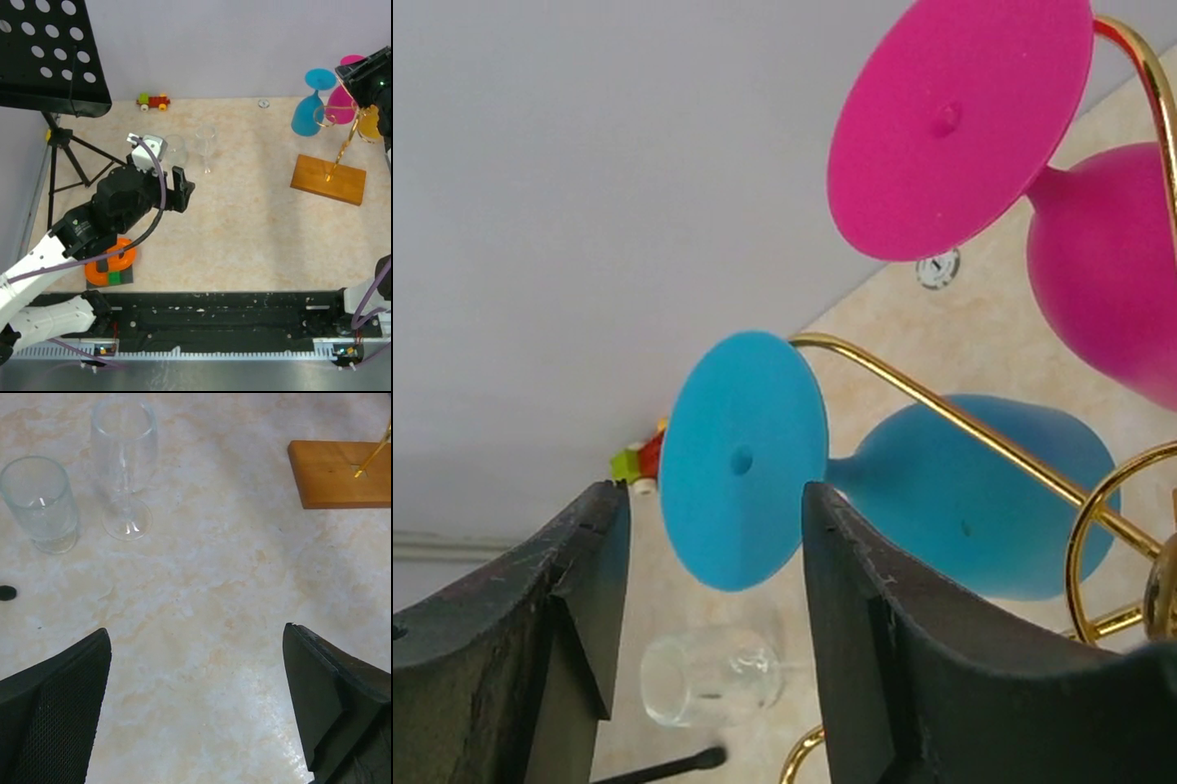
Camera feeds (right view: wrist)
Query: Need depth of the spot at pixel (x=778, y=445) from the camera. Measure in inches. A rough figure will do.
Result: The spot at pixel (x=778, y=445) sits about 8 inches away.
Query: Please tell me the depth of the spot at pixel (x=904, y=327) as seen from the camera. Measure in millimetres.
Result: I'd estimate 608 millimetres.
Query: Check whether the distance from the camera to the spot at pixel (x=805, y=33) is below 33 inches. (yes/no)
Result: Yes
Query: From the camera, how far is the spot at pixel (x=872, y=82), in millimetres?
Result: It's about 194 millimetres away.
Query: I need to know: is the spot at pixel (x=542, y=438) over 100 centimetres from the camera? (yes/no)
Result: No
